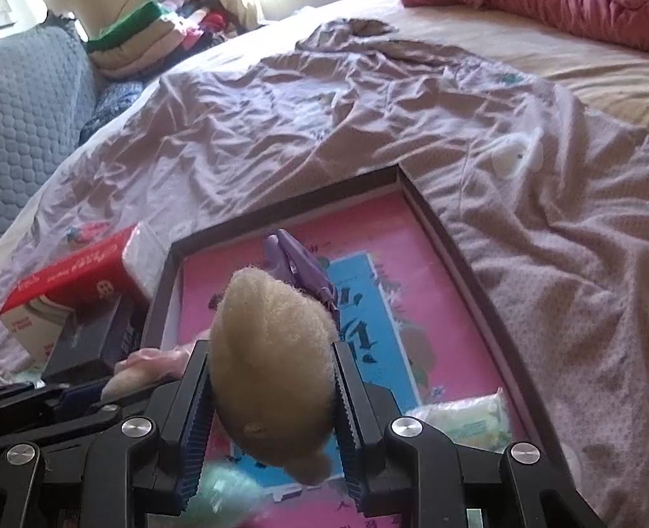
how far away is the spot at pixel (519,332) from the camera in this shot
Report lengths in centimeters.
20.0 centimeters

Would the spot at pixel (286,444) be farther from the viewpoint than the spot at pixel (340,22)? Return a boolean.
false

depth of the spot at pixel (154,161)
Report lengths in centimeters.
61.8 centimeters

Find the real distance, not the image one, between the spot at pixel (319,357) and the spot at pixel (519,332). Report lengths in centimeters.
15.2 centimeters

Tell which is farther away: the spot at pixel (5,13) or the spot at pixel (319,357).
the spot at pixel (5,13)

Roughly how far is the spot at pixel (5,13) from the spot at pixel (154,161) in the actual scene in centimeters?
164.4 centimeters

Estimate the distance from the camera to the spot at pixel (322,340). Report lengths in centimeters.
10.0 centimeters

Checking: how far is the spot at pixel (286,444) from the spot at pixel (322,340) in centimeters?
2.8 centimeters

